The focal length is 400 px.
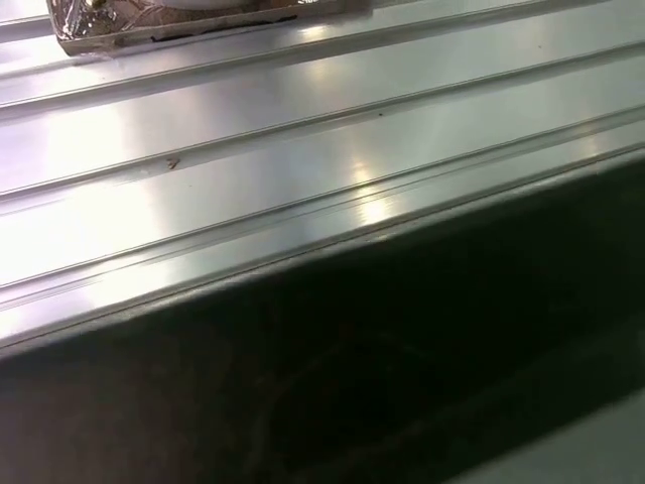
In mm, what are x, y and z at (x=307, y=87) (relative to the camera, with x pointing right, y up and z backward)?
(-8, 85, -213)

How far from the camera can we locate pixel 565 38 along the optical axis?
0.245 meters

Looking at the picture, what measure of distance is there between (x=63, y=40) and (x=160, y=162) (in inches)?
2.69

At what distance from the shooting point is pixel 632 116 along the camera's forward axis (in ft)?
0.785

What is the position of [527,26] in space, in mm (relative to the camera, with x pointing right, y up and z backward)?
(126, 135, -241)

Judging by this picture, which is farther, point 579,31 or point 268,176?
point 579,31

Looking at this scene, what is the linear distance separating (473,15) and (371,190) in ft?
0.421

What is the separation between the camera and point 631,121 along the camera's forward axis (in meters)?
0.237

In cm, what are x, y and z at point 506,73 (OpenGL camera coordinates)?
(11.0, 10.4, -23.6)

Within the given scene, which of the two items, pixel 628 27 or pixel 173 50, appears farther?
pixel 628 27

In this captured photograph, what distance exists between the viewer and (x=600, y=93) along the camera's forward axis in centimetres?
24.2

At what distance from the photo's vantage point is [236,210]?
0.642 ft

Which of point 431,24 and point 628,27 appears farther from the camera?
point 628,27

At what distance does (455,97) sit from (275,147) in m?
0.108

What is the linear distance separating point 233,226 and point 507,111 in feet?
0.558

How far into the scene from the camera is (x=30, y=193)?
0.594 ft

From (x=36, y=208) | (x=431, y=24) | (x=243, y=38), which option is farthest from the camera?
(x=431, y=24)

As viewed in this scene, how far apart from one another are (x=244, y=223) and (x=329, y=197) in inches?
1.76

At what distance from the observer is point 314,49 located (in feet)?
0.706

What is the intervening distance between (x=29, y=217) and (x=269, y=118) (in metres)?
0.122

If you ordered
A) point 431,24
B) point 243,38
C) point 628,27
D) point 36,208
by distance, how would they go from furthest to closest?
point 628,27 > point 431,24 > point 243,38 > point 36,208

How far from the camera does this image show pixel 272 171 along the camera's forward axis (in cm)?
20.2

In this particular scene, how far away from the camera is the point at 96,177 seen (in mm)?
188
